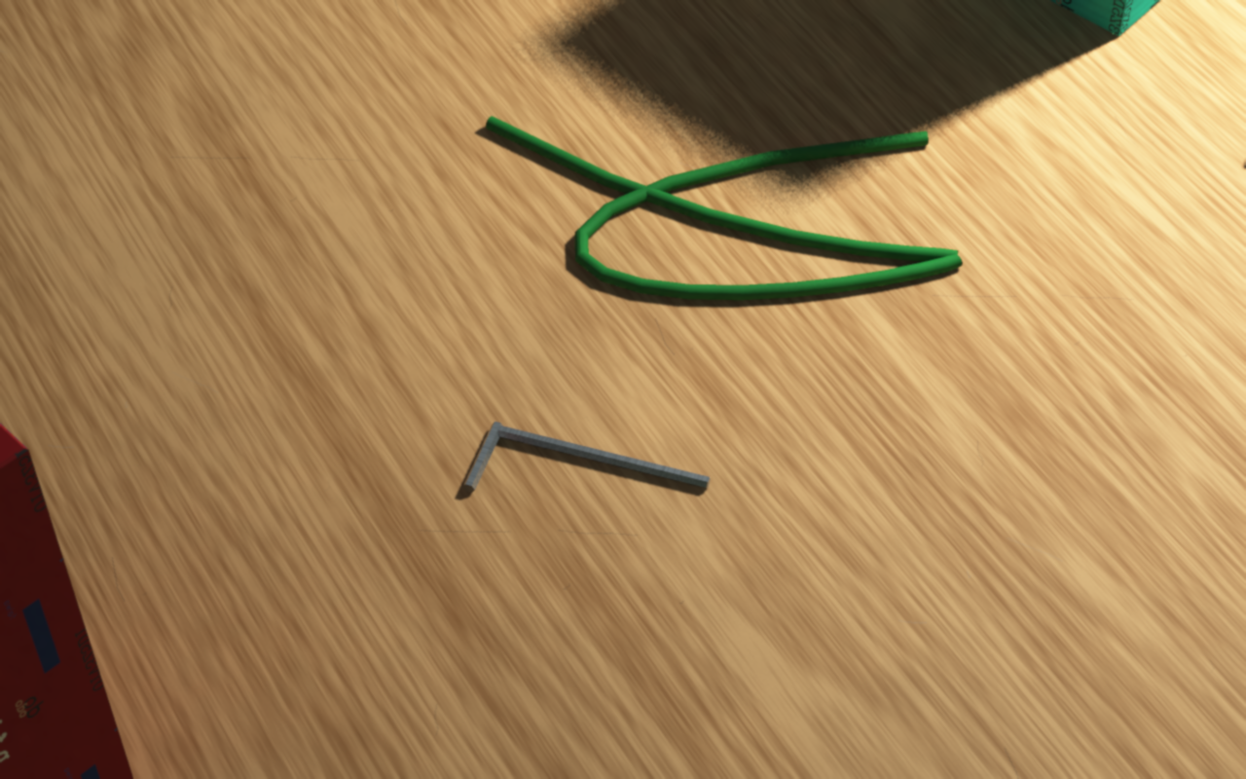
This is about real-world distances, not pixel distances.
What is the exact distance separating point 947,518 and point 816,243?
0.131 metres

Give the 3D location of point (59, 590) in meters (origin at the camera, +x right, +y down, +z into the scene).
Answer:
(-0.148, 0.053, 0.599)

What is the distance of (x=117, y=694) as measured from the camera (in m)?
0.724

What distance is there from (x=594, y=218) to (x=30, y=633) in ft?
1.047

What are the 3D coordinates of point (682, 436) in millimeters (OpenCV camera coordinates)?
(21, 16, 792)

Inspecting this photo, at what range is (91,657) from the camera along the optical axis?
626mm

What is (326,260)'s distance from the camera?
2.783 feet

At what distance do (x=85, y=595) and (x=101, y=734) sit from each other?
10.7 centimetres

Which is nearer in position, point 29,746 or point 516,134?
point 29,746

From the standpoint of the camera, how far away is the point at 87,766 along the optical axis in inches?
25.75

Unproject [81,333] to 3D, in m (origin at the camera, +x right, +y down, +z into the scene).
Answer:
(-0.196, -0.020, 0.825)

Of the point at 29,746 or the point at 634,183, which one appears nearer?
the point at 29,746

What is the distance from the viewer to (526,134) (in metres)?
0.884

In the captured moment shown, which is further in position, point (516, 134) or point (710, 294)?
point (516, 134)

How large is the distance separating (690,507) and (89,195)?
0.272 m

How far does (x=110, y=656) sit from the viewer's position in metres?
0.734

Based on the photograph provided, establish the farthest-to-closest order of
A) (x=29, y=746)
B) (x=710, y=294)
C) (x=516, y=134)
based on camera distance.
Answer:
(x=516, y=134) > (x=710, y=294) > (x=29, y=746)

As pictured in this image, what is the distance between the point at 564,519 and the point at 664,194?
15.4 centimetres

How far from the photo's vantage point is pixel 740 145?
0.888 m

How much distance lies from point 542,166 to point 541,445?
0.141 metres

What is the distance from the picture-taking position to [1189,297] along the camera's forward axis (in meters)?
0.834

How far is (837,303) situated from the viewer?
833 mm

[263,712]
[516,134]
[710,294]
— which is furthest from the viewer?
[516,134]
